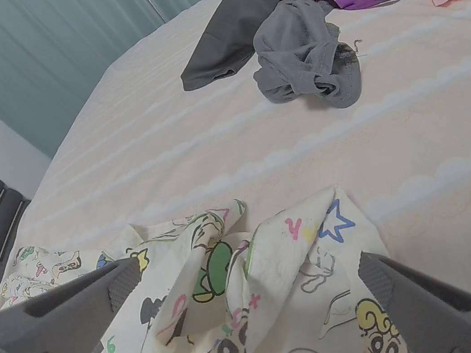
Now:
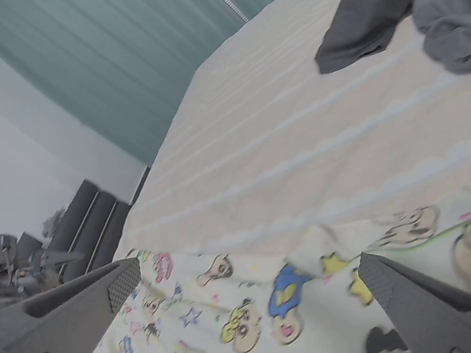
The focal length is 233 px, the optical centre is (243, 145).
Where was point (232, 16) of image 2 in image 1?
[152, 16]
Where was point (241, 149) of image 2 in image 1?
[112, 154]
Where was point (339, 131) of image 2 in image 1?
[176, 145]
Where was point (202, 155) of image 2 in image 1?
[86, 157]
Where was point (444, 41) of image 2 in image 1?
[261, 73]
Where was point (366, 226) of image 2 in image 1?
[167, 226]
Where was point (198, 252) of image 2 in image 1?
[65, 247]
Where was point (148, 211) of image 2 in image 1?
[39, 209]
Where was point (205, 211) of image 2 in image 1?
[76, 210]
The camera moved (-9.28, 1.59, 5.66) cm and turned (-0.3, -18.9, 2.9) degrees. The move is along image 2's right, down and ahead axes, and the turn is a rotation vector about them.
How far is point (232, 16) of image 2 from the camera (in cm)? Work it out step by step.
Match in image 1: (152, 16)
Lens distortion: too large to triangulate
Estimated depth ≈ 132.2 cm
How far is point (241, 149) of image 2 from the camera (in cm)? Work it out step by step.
Match in image 1: (112, 154)
Lens distortion: too large to triangulate
Estimated depth ≈ 38.1 cm
